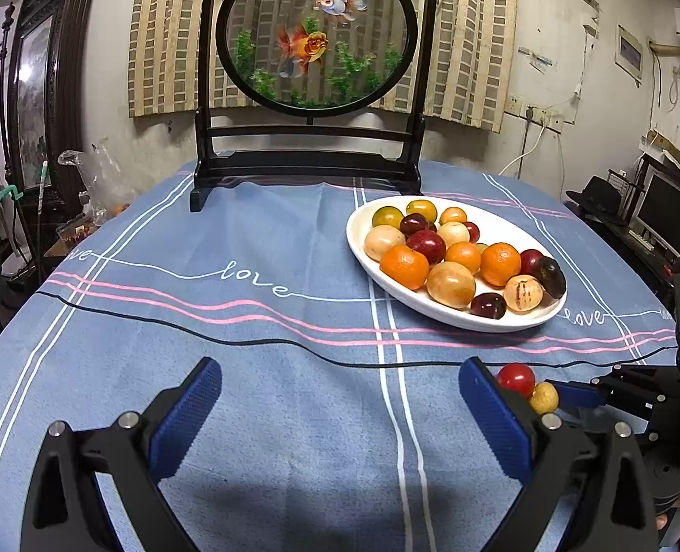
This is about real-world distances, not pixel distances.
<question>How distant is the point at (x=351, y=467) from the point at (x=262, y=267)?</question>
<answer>197 mm</answer>
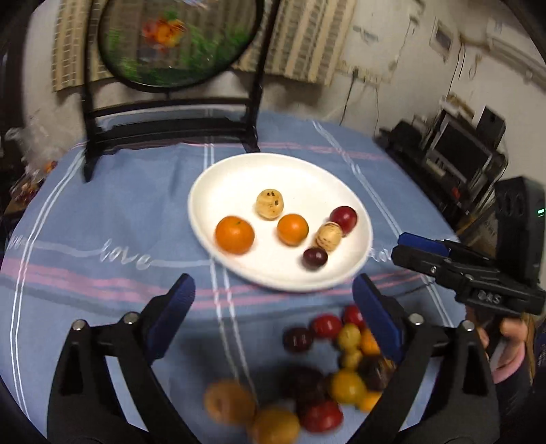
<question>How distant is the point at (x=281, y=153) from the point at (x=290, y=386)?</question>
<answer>398 mm</answer>
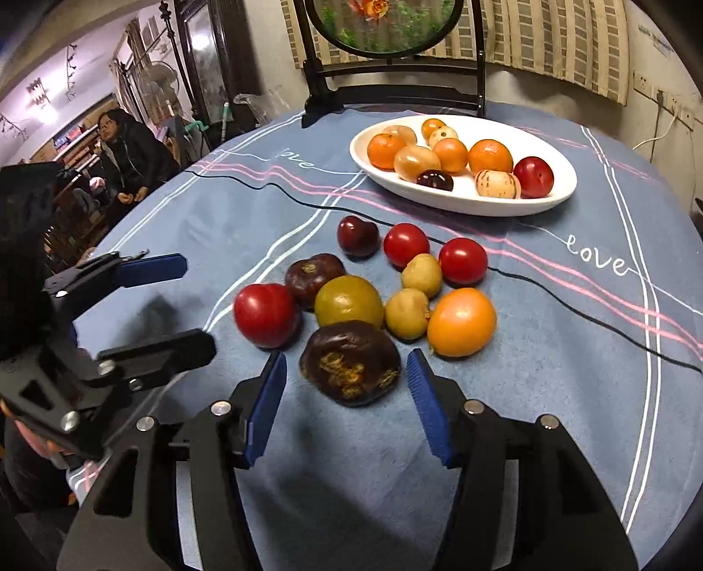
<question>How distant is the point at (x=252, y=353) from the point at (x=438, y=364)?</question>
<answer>111 mm</answer>
